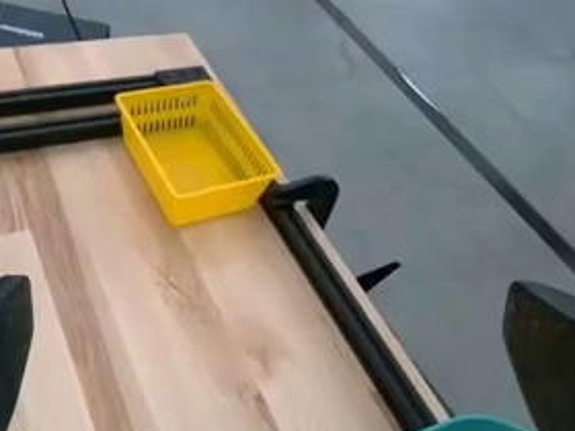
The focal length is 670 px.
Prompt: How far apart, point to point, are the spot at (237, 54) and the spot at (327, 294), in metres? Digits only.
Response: 1.9

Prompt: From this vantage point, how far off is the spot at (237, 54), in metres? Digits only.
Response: 2.4

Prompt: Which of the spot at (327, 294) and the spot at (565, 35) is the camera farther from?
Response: spot at (565, 35)

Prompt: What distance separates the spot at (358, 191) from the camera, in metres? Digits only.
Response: 2.1

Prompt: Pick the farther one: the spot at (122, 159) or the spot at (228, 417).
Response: spot at (122, 159)

